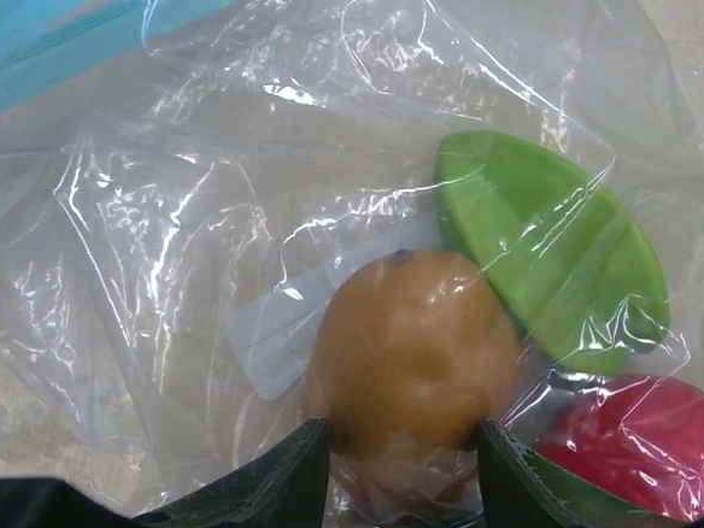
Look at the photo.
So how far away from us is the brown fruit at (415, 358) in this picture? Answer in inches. Maybe 5 inches.
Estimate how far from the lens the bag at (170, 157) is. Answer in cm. It's about 19 centimeters away.
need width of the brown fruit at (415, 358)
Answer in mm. My estimate is 55 millimeters.
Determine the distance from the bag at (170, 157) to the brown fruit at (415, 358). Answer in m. Straight line: 0.12 meters.
